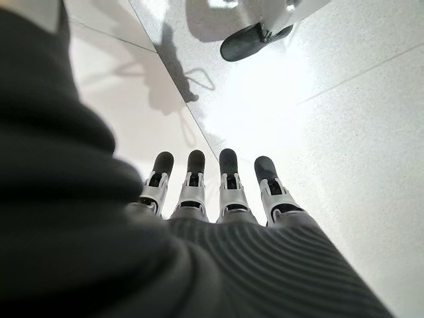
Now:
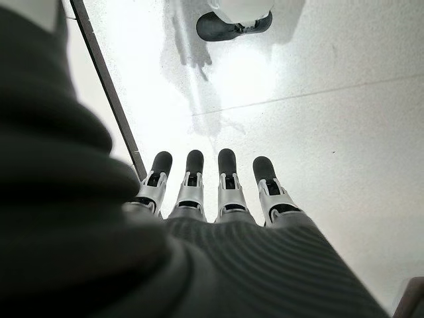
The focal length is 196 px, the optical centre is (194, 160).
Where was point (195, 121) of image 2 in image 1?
[281, 118]
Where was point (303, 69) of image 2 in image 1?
[391, 29]
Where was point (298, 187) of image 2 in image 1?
[419, 157]
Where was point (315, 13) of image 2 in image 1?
out of view
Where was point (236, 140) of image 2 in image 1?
[333, 125]
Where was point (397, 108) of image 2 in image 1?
out of view
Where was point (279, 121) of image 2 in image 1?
[380, 90]
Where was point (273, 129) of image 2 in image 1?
[375, 100]
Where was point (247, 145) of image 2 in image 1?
[348, 127]
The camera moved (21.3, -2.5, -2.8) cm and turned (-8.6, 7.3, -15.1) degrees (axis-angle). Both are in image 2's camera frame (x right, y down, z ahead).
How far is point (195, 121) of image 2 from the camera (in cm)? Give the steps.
In image 1: (281, 118)
Lens distortion: small
With the camera's turn undone = (281, 118) rotated by (8.6, -7.3, 15.1) degrees = (267, 110)
Disparity in x = 267 - 195 = 72 px
Pixels from centre = 267 - 194 = 73 px
Depth = (focal length × move right - pixels from centre × move ahead) / disparity = (196 × 21.3 - 73 × (-2.8)) / 72 = (4174.8 - (-204.4)) / 72 = 4379.2 / 72 = 60.8 cm
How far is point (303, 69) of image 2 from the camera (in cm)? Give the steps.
In image 1: (391, 29)
Lens distortion: too large to triangulate
Estimated depth ≈ 49.7 cm
